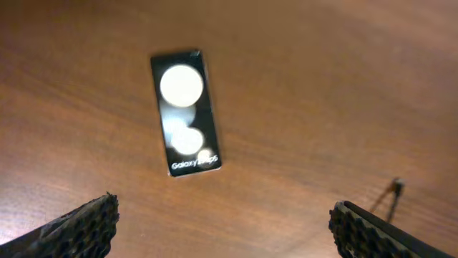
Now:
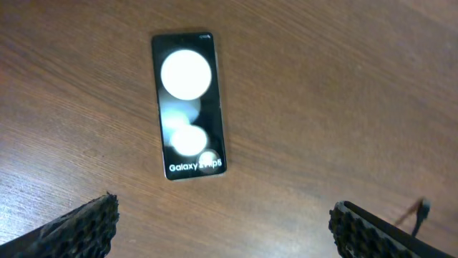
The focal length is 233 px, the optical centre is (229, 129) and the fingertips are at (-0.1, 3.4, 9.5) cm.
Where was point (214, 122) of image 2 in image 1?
[208, 124]
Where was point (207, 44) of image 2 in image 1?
[197, 60]
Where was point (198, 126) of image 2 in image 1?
[195, 128]
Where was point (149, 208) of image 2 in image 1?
[156, 204]
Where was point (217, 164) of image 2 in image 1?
[213, 160]
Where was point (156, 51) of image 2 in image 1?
[155, 69]
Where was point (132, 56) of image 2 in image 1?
[134, 74]
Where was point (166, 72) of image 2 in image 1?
[164, 85]
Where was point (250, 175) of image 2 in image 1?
[242, 167]
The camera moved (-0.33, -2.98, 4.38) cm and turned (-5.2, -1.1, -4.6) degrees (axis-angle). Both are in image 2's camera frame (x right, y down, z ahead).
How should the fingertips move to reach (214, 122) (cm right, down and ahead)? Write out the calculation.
In image 1: (208, 124)
Lens distortion: small
Corrected for the turn = (208, 124) rotated by (5.2, 1.1, 4.6) degrees = (214, 101)
Shift in y = 101 - 122 = -21 px
Pixels from centre = 101 - 129 = -28 px
Depth = (focal length * move down - pixels from centre * move ahead) / shift = (233 * (-2.98) - (-28) * 4.38) / (-21) = (-694.34 - (-122.64)) / (-21) = -571.7 / (-21) = 27.2 cm
Right of the camera = (x - centre x) * depth / focal length = (214 - 229) * 27.2 / 233 = -1.8 cm
Down from the camera = (y - centre y) * depth / focal length = (122 - 129) * 27.2 / 233 = -0.8 cm
Offset = (right, down, depth) - fingertips = (-1.8, -0.8, 27.2) - (-0.1, 3.4, 9.5) = (-1.7, -4.2, 17.7) cm
Between the fingers? no
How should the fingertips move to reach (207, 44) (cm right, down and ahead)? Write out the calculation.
In image 1: (197, 60)
Lens distortion: small
Corrected for the turn = (197, 60) rotated by (5.2, 1.1, 4.6) degrees = (207, 34)
Shift in y = 34 - 44 = -10 px
Pixels from centre = 34 - 129 = -95 px
Depth = (focal length * move down - pixels from centre * move ahead) / shift = (233 * (-2.98) - (-95) * 4.38) / (-10) = (-694.34 - (-416.1)) / (-10) = -278.24 / (-10) = 27.8 cm
Right of the camera = (x - centre x) * depth / focal length = (207 - 229) * 27.8 / 233 = -2.6 cm
Down from the camera = (y - centre y) * depth / focal length = (44 - 129) * 27.8 / 233 = -10.1 cm
Offset = (right, down, depth) - fingertips = (-2.6, -10.1, 27.8) - (-0.1, 3.4, 9.5) = (-2.5, -13.5, 18.3) cm
Between the fingers? no
